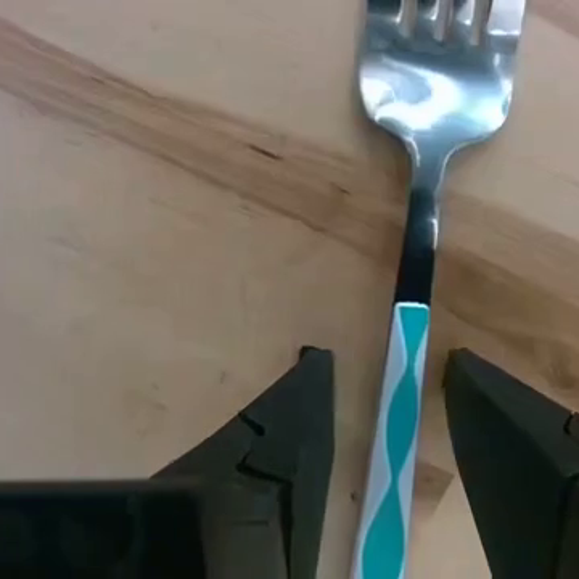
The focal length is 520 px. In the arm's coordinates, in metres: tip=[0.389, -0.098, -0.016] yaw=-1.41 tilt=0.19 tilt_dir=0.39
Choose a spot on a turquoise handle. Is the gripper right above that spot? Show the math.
Turquoise handle: pixel (380, 555)
Going straight down, the gripper lands at: (401, 377)
Error right in the image ≈ -0.004 m
Error up in the image ≈ -0.033 m
Image right, in the arm's axes = (cos(yaw), sin(yaw)) = (cos(-1.41), sin(-1.41)) = (0.160, -0.987)
Image up, in the arm's axes = (-sin(yaw), cos(yaw)) = (0.987, 0.160)
Move = error right × image right + error up × image up = -0.004 × (0.160, -0.987) + (-0.033) × (0.987, 0.160) = (-0.033, -0.001) m
Goal = tip + move = (0.389, -0.098) + (-0.033, -0.001) = (0.356, -0.099) m
Distance to move = √((-0.033)² + (-0.001)²) = 0.033 m
Lined up (within 0.02 m)? 0.033 ≥ 0.02, so no
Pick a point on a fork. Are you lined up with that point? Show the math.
Fork: pixel (441, 42)
Going straight down, the gripper lands at: (401, 377)
Error right in the image ≈ 0.005 m
Error up in the image ≈ 0.064 m
Image right, in the arm's axes = (cos(yaw), sin(yaw)) = (cos(-1.41), sin(-1.41)) = (0.160, -0.987)
Image up, in the arm's axes = (-sin(yaw), cos(yaw)) = (0.987, 0.160)
Move = error right × image right + error up × image up = 0.005 × (0.160, -0.987) + 0.064 × (0.987, 0.160) = (0.064, 0.005) m
Goal = tip + move = (0.389, -0.098) + (0.064, 0.005) = (0.453, -0.093) m
Distance to move = √(0.064² + 0.005²) = 0.064 m
Lined up (within 0.02 m)? 0.064 ≥ 0.02, so no
